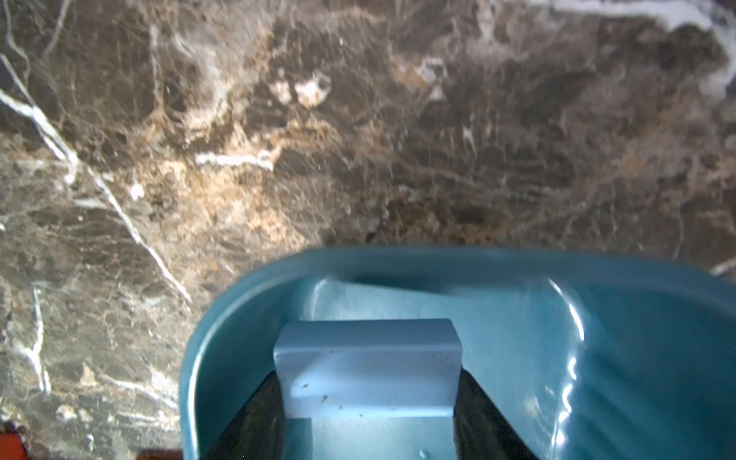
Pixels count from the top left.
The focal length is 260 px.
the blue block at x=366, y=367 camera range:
8 cm.
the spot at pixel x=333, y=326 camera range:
9 cm.
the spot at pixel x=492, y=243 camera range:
12 cm.
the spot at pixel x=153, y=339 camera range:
16 cm.
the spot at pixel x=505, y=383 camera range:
13 cm.
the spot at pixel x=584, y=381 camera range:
12 cm.
